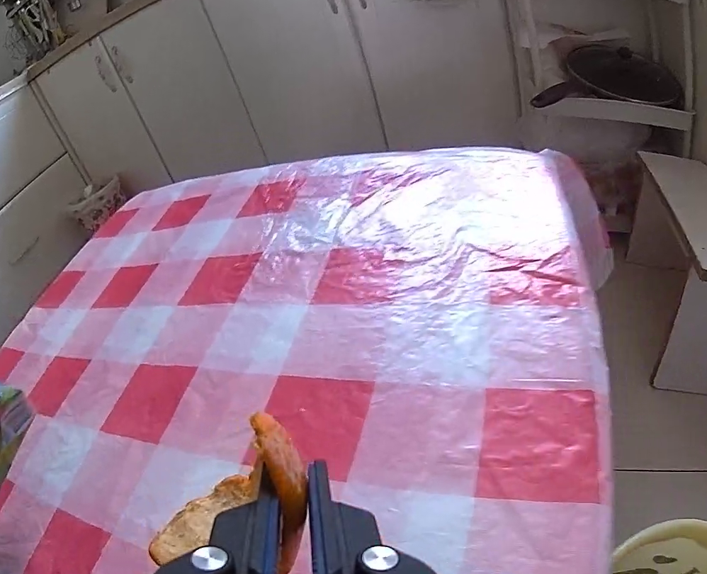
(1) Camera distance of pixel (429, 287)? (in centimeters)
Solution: 26.4 centimeters
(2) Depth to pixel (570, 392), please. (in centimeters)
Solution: 18.5 centimeters
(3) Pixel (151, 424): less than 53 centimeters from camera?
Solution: Yes
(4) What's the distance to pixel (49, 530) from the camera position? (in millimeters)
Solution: 175 millimeters
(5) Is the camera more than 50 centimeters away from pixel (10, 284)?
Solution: Yes
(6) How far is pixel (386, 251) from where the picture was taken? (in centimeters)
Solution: 30.2 centimeters
